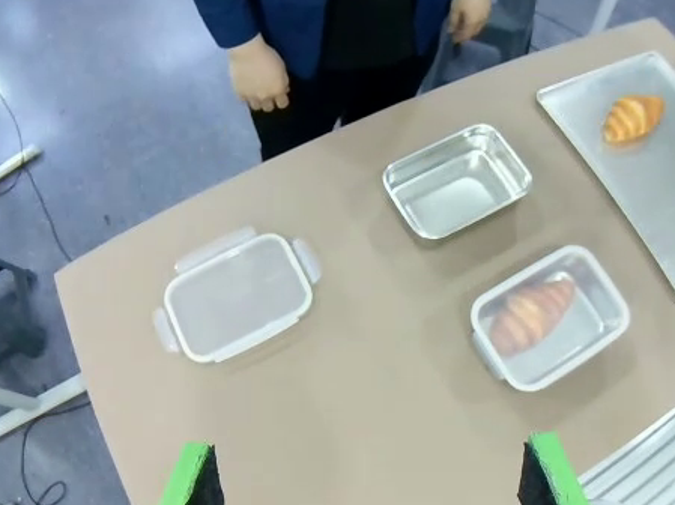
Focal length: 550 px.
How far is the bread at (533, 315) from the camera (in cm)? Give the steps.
True size ≈ 7.0 cm
Edges: (511, 293), (550, 332)
Apparent size = √((550 − 511)² + (332 − 293)²) = 55 px
Depth = focal length × true size ÷ apparent size = 550 × 7.0 ÷ 55 = 70.0 cm
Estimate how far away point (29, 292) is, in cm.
168.2
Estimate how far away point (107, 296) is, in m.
0.72
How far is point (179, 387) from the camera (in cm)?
68.3
